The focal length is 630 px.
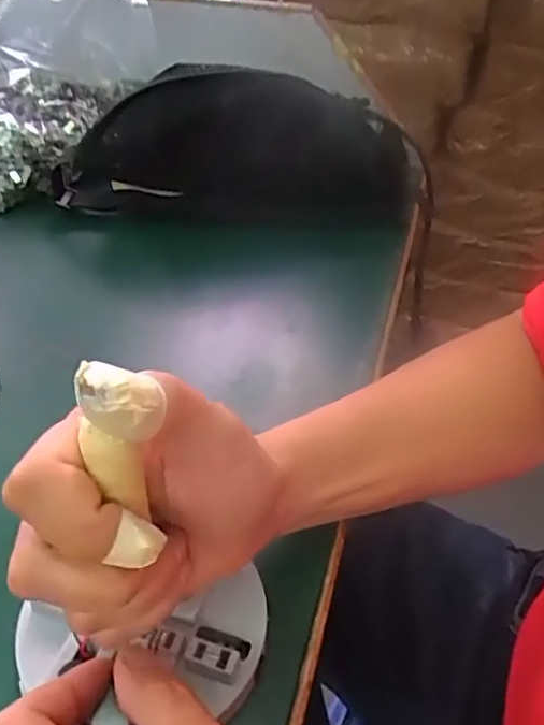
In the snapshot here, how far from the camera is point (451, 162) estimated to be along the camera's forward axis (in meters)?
1.27

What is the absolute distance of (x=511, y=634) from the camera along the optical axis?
0.45m

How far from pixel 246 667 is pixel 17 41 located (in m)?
0.56

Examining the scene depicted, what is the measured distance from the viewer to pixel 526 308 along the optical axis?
14.50 inches

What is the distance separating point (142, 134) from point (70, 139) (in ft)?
0.37

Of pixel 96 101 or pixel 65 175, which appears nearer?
pixel 65 175

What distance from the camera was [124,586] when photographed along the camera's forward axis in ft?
0.66

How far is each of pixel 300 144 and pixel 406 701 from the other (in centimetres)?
43.1

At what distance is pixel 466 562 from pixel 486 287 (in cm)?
106.5

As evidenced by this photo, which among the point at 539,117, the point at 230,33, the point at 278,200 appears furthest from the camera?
the point at 539,117

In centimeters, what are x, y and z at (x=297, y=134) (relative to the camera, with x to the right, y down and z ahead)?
(2.1, -19.2, 52.8)

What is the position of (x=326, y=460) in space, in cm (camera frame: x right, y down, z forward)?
(2.4, 4.4, 28.4)

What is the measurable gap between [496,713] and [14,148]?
0.56 m

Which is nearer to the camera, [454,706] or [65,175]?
[454,706]

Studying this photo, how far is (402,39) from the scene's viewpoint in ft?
3.78

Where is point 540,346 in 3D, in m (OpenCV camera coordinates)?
(0.145, -0.009, 0.340)

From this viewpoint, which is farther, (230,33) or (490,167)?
(490,167)

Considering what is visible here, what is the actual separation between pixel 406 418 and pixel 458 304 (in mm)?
1196

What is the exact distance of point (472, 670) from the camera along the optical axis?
0.43m

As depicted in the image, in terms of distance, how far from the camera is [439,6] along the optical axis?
110.1 centimetres

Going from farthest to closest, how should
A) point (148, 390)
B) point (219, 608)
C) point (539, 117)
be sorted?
point (539, 117) → point (219, 608) → point (148, 390)

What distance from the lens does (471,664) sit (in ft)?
1.42

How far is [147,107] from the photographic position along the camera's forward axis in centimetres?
48.3
